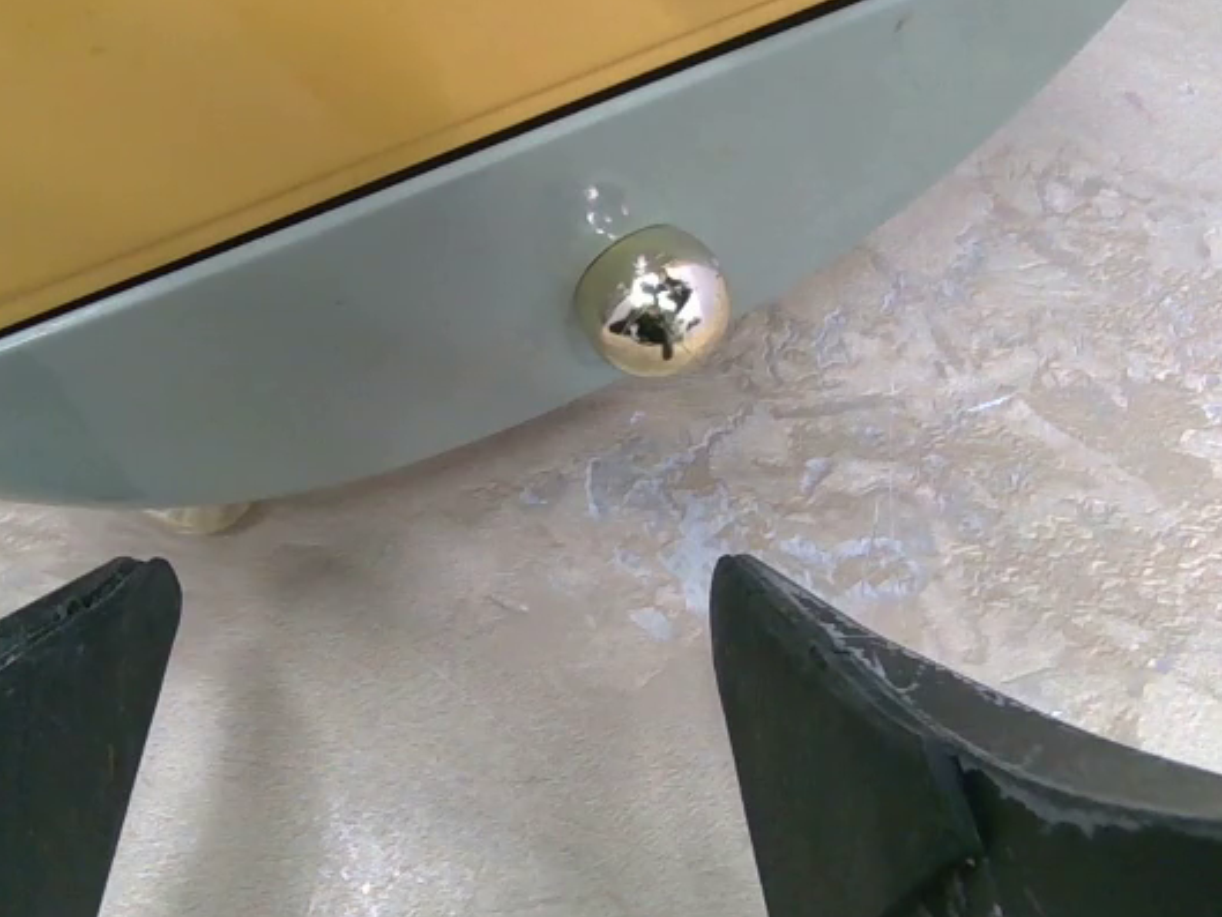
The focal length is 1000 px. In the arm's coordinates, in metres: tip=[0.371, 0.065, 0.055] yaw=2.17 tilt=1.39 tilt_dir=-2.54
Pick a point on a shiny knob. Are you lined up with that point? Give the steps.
Shiny knob: at (652, 299)
Where the gripper would land if it went straight down: (450, 657)
Gap right in the image ≈ 0.031 m
Gap up in the image ≈ 0.033 m
Image right, in the arm's axes = (cos(yaw), sin(yaw)) = (cos(2.17), sin(2.17)) = (-0.564, 0.826)
Image up, in the arm's axes = (-sin(yaw), cos(yaw)) = (-0.826, -0.564)
Move = gap right × image right + gap up × image up = 0.031 × (-0.564, 0.826) + 0.033 × (-0.826, -0.564) = (-0.045, 0.007) m
Goal = tip + move = (0.371, 0.065) + (-0.045, 0.007) = (0.326, 0.072) m
Distance to move = √((-0.045)² + 0.007²) = 0.046 m
Lined up (within 0.02 m)? 0.046 ≥ 0.02, so no
